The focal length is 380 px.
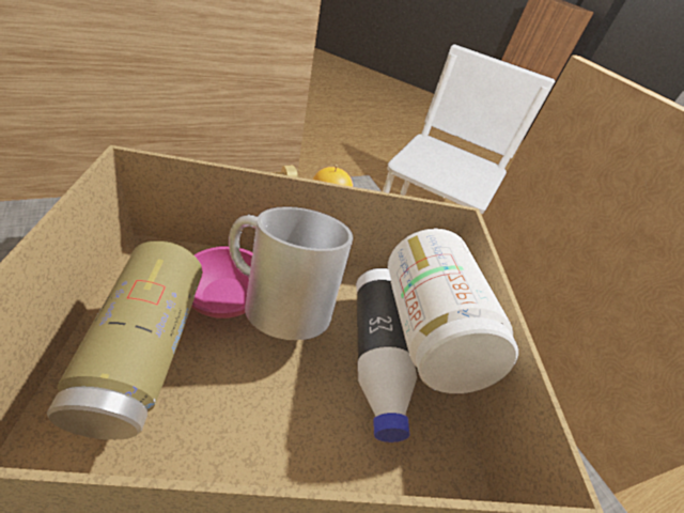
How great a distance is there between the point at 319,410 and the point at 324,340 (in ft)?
0.253

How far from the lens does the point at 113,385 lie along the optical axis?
25.3 cm

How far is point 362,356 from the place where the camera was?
0.362 meters

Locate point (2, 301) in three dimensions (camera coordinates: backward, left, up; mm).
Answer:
(-268, 238, -32)

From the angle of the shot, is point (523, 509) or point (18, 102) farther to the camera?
point (18, 102)

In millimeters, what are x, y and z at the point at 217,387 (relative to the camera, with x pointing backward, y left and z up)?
(-352, 115, -121)

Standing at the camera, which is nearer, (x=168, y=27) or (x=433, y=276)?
(x=433, y=276)

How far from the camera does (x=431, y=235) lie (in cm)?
36.7

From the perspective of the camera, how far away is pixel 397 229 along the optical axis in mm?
456

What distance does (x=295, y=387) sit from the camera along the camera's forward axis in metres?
0.367

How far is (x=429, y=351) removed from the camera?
0.285 metres

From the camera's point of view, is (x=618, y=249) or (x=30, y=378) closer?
(x=30, y=378)

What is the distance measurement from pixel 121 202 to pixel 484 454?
0.450 m

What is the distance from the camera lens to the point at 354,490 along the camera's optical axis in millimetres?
313

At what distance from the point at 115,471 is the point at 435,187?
4.556 feet

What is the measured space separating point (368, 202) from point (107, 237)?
0.921ft

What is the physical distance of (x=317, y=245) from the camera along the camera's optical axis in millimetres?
386

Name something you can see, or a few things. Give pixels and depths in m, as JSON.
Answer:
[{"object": "jar", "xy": [449, 314], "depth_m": 0.288}, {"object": "bottle", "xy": [384, 356], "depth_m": 0.348}, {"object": "mug", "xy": [292, 271], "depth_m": 0.310}]
